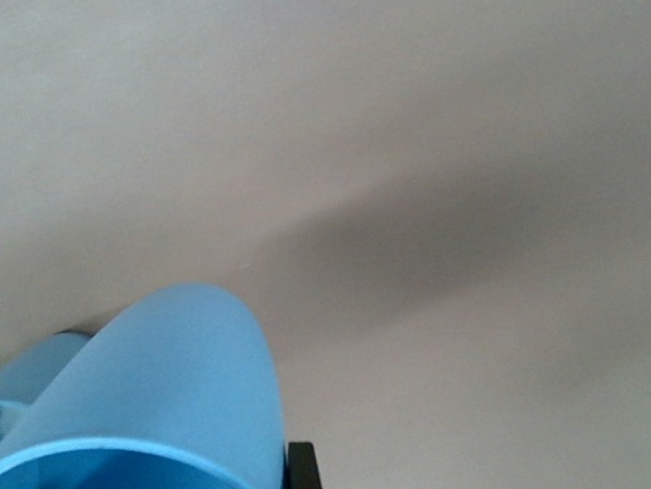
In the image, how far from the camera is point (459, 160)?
373 millimetres

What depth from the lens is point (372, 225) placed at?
385 mm

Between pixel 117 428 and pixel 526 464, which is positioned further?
pixel 526 464

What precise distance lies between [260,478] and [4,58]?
32.7 centimetres

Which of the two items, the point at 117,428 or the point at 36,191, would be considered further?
the point at 36,191

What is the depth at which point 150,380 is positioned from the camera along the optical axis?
0.412ft

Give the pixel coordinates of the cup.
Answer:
(172, 375)

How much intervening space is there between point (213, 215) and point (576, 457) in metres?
0.370

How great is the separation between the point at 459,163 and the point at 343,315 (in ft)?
0.448

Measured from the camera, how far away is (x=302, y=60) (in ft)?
1.138

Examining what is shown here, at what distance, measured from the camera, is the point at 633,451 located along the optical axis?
465 mm

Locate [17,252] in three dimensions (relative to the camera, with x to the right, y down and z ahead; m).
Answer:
(-0.213, 0.006, 0.376)

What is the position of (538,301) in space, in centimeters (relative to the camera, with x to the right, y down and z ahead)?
(16.2, 4.4, 41.2)

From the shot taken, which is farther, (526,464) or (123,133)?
(526,464)

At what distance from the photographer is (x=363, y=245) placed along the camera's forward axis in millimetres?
389

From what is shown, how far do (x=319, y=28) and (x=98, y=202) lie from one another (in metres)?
0.184

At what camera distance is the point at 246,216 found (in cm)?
37.7

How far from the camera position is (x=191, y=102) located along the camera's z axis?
35.1 cm
